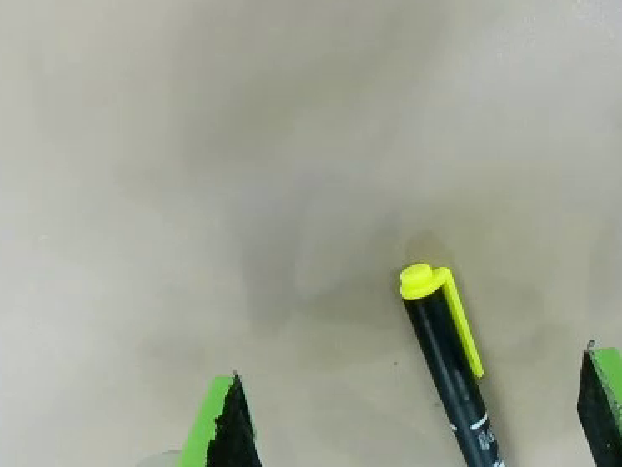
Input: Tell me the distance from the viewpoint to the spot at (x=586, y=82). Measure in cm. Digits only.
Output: 13.1
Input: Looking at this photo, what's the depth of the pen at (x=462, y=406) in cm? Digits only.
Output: 15.6
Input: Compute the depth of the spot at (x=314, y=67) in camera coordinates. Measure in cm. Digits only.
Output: 14.3
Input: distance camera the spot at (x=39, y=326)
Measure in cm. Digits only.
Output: 18.8
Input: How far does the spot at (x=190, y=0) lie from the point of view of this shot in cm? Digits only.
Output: 14.3
